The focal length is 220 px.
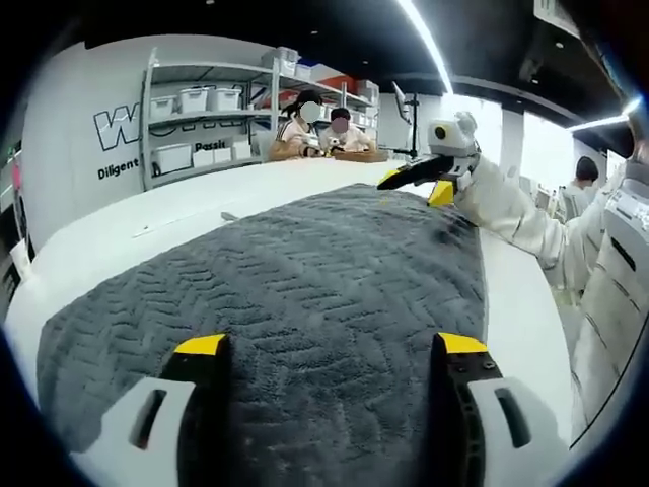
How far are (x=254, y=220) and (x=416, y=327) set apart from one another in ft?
0.860

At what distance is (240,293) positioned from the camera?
0.536 ft

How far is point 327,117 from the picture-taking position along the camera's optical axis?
2979 mm

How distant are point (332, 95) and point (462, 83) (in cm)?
323.2

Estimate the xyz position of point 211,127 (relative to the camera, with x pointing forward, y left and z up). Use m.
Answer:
(2.127, 1.486, 1.465)

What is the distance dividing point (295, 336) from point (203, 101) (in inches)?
88.29

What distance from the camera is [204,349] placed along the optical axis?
0.083 meters

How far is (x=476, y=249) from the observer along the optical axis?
0.243m

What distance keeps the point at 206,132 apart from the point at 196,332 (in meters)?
2.844

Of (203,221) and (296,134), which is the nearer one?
(203,221)

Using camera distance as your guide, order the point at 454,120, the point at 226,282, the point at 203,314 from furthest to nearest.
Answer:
1. the point at 454,120
2. the point at 226,282
3. the point at 203,314

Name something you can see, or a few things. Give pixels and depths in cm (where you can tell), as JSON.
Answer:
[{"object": "dark grey textured towel", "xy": [304, 294], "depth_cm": 16.7}, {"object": "white table", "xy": [121, 234]}, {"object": "desk", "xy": [314, 175]}]

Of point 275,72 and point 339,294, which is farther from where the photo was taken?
point 275,72

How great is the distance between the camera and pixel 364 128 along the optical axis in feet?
12.684

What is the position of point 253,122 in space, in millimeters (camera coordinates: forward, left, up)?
(2555, 1074, 1711)

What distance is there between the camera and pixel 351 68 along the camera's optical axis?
351.1 centimetres

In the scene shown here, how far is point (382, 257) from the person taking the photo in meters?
0.222

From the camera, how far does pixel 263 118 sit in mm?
2600
